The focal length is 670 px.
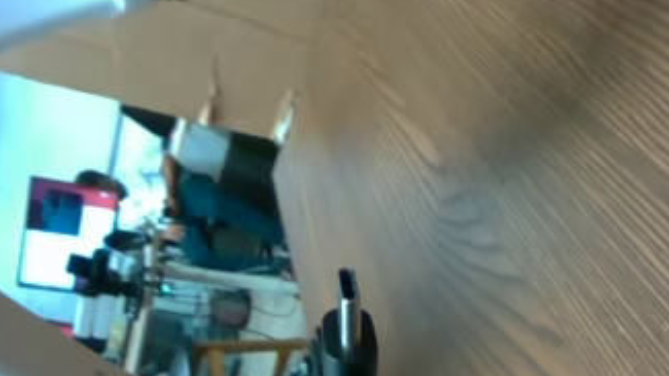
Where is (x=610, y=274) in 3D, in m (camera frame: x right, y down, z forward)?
(0.122, 0.038, 0.287)

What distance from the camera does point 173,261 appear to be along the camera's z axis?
3.138 meters

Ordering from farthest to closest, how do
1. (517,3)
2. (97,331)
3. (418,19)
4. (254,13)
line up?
(97,331)
(254,13)
(418,19)
(517,3)

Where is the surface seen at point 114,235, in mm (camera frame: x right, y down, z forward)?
(-989, 216, 3056)

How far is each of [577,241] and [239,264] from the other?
2.978m

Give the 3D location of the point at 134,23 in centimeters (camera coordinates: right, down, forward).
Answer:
(-23.1, -19.0, 79.7)

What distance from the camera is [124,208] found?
320.4 centimetres

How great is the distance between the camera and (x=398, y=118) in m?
0.551

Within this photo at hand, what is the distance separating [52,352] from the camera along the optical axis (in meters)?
0.350

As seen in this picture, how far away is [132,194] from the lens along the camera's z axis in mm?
3235

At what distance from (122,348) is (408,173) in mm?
2808

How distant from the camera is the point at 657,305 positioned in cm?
25.9

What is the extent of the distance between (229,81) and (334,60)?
0.531 feet

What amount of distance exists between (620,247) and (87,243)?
318.2cm

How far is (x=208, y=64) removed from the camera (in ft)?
2.755

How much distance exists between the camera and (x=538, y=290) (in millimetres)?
334

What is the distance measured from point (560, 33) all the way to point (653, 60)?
0.253 feet

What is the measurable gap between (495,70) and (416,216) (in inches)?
4.73

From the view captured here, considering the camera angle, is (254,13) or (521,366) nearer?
(521,366)

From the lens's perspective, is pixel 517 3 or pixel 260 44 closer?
pixel 517 3

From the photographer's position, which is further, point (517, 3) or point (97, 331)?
point (97, 331)

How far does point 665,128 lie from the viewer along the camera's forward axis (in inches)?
10.83

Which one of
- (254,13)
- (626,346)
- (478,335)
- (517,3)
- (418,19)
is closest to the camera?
(626,346)
